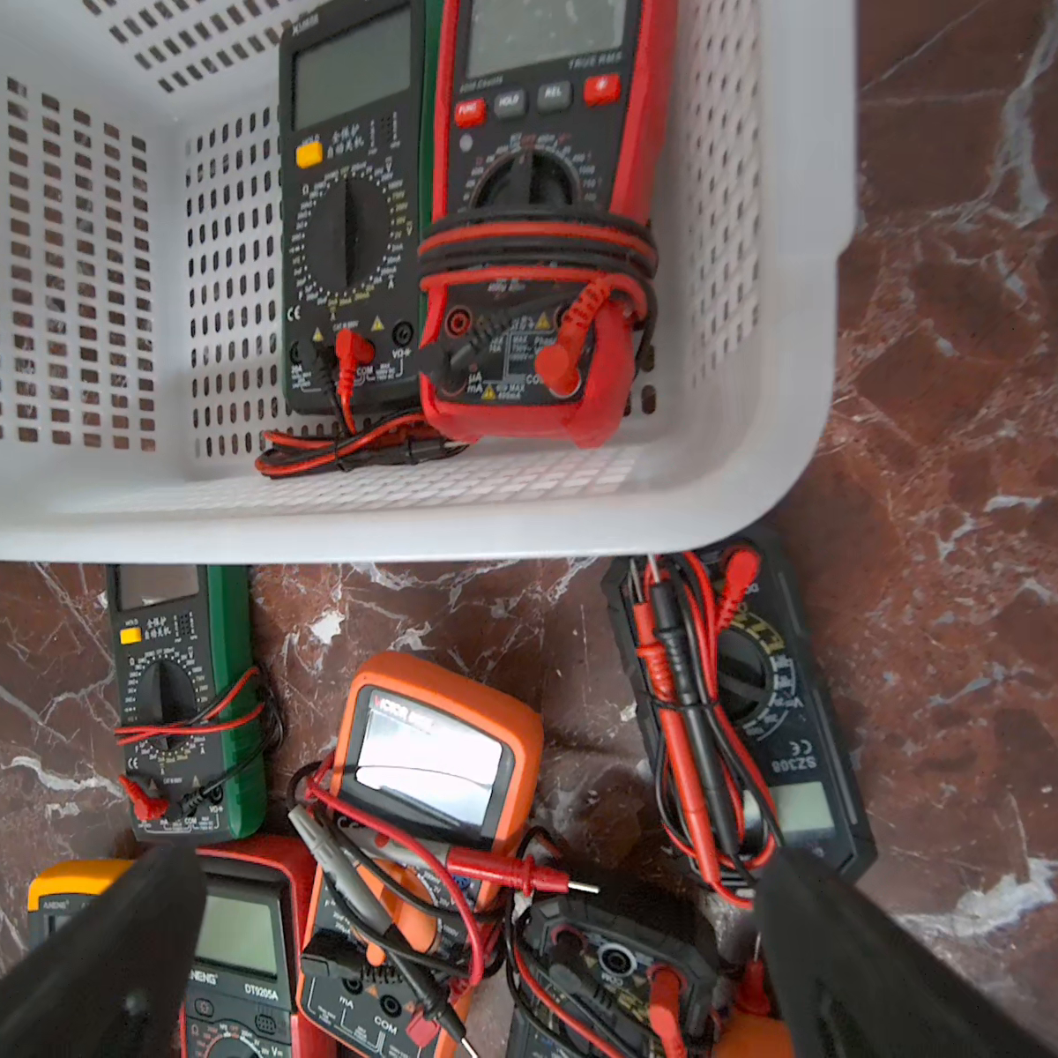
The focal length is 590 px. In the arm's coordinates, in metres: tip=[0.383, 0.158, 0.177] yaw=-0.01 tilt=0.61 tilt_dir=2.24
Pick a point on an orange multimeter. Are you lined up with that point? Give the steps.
Orange multimeter: pixel (435, 760)
Going straight down, the gripper lands at: (629, 676)
Error right in the picture ≈ -0.071 m
Error up in the picture ≈ -0.034 m
Picture right, in the arm's axes = (cos(yaw), sin(yaw)) = (cos(-0.01), sin(-0.01)) = (1.000, -0.010)
Picture up, in the arm's axes = (-sin(yaw), cos(yaw)) = (0.010, 1.000)
Move = error right × picture right + error up × picture up = -0.071 × (1.000, -0.010) + (-0.034) × (0.010, 1.000) = (-0.071, -0.033) m
Goal = tip + move = (0.383, 0.158) + (-0.071, -0.033) = (0.312, 0.125) m
Distance to move = √((-0.071)² + (-0.033)²) = 0.078 m
Lined up (within 0.02 m)? 0.078 ≥ 0.02, so no
